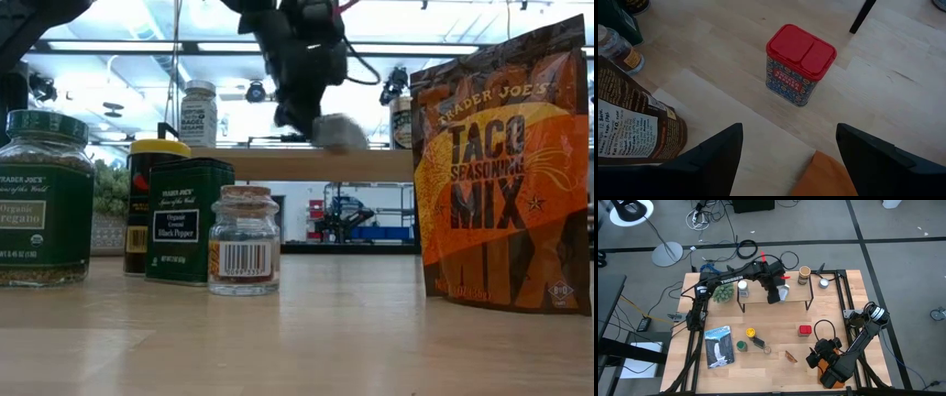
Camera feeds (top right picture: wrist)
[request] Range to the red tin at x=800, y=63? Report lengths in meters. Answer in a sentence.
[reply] The red tin at x=800, y=63 lies at roughly 0.177 meters from the camera.
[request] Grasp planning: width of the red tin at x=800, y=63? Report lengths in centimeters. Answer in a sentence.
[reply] The real width of the red tin at x=800, y=63 is roughly 6.5 centimeters.
